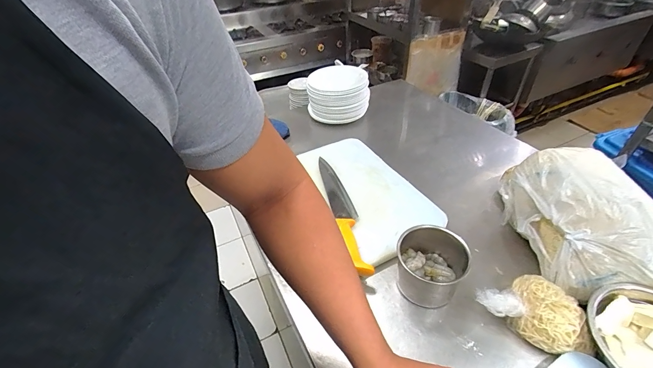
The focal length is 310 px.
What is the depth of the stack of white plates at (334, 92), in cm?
104.0
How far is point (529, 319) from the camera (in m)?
0.46
